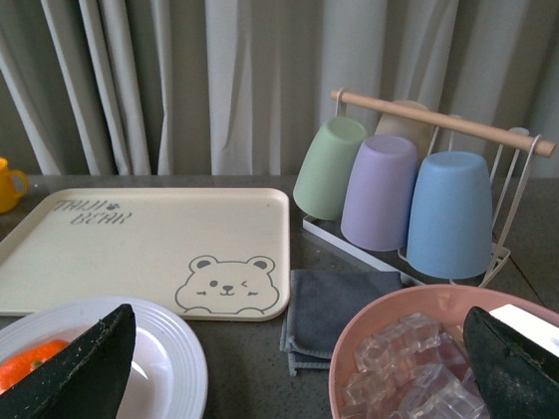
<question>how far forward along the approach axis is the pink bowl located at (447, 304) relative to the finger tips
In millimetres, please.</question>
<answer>159 millimetres</answer>
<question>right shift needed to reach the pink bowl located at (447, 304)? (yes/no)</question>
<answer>yes</answer>
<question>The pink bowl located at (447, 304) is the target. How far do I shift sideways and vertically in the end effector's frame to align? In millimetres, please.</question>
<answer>right: 131 millimetres, then down: 133 millimetres</answer>
